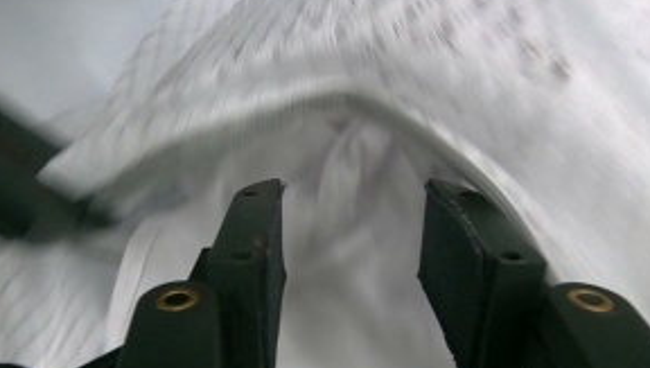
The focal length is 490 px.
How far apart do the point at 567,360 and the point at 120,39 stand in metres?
0.194

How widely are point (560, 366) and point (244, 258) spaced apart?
47 mm

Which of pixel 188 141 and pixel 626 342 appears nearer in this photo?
pixel 626 342

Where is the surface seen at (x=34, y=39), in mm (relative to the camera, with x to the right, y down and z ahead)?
(-114, -57, 191)

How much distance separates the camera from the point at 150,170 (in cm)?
14.8

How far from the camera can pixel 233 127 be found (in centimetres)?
15.7

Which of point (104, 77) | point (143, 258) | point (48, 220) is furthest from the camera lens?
point (104, 77)

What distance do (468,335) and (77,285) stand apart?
108 millimetres

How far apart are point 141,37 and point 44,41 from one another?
3.7 centimetres

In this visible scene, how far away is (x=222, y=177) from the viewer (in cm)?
15.5

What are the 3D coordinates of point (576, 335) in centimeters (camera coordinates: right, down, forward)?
(3.2, 1.9, 6.3)

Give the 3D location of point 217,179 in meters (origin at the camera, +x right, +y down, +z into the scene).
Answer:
(-0.034, -0.001, 0.154)

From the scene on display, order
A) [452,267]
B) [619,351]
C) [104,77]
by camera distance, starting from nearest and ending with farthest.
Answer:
[619,351]
[452,267]
[104,77]

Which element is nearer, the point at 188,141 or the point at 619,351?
the point at 619,351

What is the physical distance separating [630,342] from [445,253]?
0.034 meters

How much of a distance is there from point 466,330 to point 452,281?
10mm

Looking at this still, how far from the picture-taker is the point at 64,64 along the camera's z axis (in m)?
0.189

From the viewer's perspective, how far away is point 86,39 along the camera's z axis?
195 mm

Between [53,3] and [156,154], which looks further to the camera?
[53,3]

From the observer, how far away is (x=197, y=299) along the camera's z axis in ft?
0.226

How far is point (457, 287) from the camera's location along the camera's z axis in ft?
0.279

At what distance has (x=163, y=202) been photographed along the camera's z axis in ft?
0.489

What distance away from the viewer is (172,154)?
152mm
